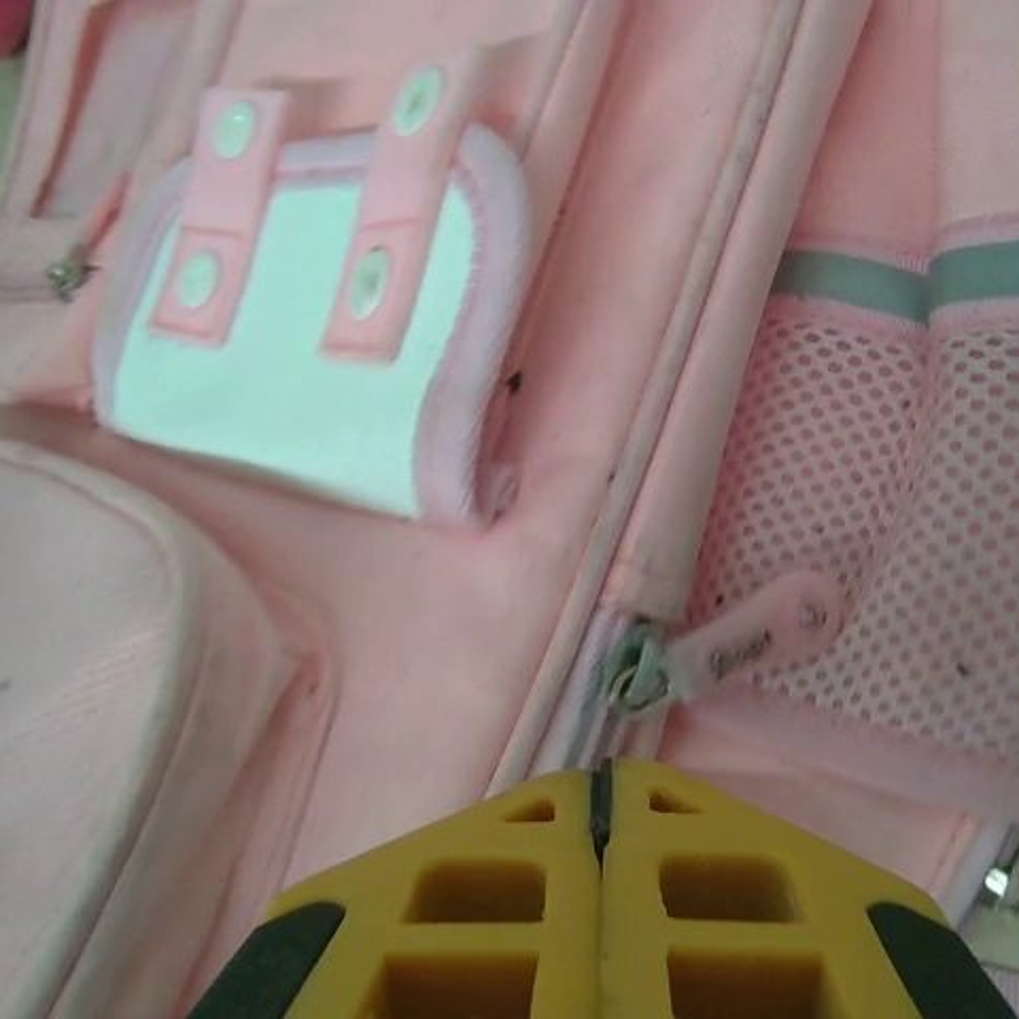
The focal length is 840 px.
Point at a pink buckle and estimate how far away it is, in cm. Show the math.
Location: (240, 126)
Edge pixels: (190, 338), (249, 92)
Span in the image = sqrt((249 - 190)^2 + (338 - 92)^2) = 253 px
True span: about 5.7 cm
Distance = focal length * true span / span in the image = 840 * 5.7 / 253 = 18.9 cm
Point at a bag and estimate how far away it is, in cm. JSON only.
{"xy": [398, 461], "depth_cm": 14.5}
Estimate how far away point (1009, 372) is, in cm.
12.7
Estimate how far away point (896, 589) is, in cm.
12.8
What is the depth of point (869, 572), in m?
0.13
